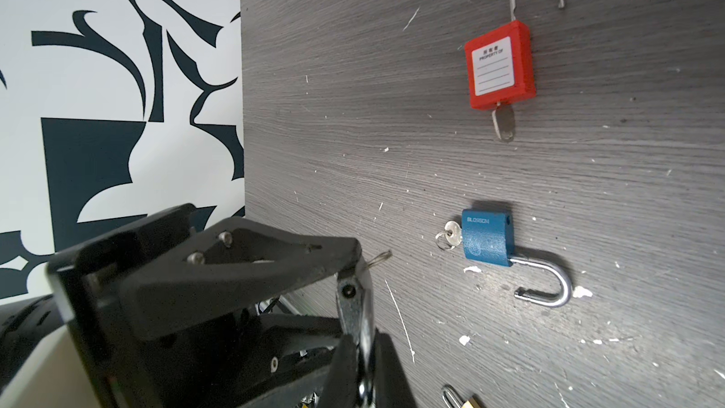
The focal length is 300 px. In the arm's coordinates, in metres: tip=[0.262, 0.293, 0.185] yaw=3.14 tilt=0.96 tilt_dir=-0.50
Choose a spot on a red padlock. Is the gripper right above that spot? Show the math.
Red padlock: at (499, 51)
Spot straight below the gripper: (563, 244)
Offset right in the image ≈ -0.034 m
Offset up in the image ≈ 0.120 m
Image right, in the arm's axes = (cos(yaw), sin(yaw)) = (cos(3.14), sin(3.14)) = (-1.000, 0.002)
Image up, in the arm's axes = (-sin(yaw), cos(yaw)) = (-0.002, -1.000)
Move = offset right × image right + offset up × image up = -0.034 × (-1.000, 0.002) + 0.120 × (-0.002, -1.000) = (0.034, -0.120) m
Target = tip + move = (0.262, 0.293) + (0.034, -0.120) = (0.296, 0.173) m
Length of the move = √(0.034² + (-0.120)²) = 0.125 m
Lined up (within 0.02 m)? 0.125 ≥ 0.02, so no
